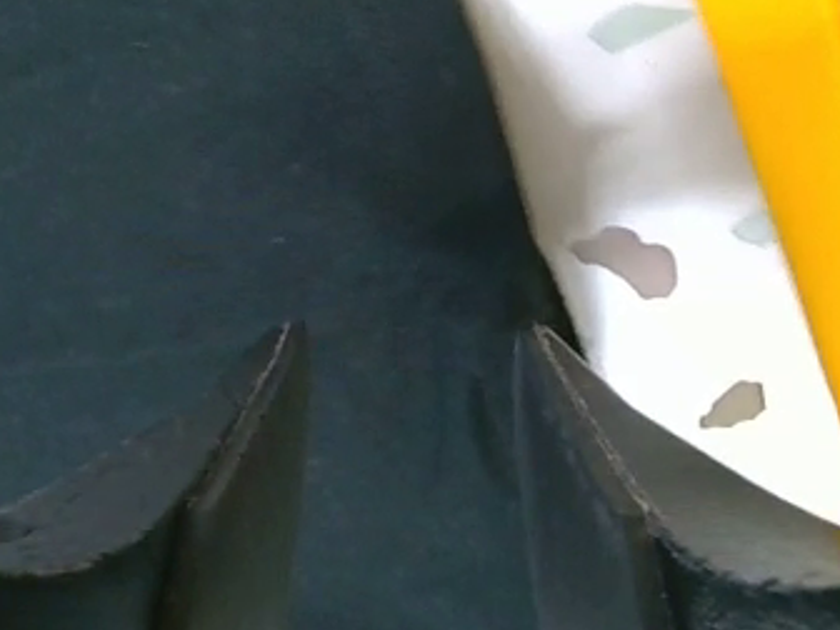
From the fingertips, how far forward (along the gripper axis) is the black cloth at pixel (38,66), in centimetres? 6.0cm
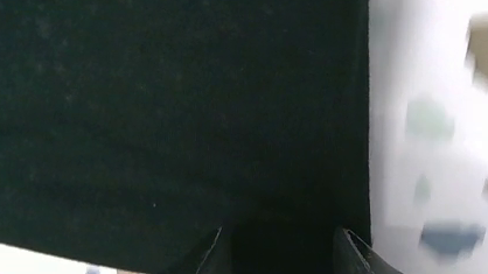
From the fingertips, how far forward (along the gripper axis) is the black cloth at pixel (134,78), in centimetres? 4.5cm
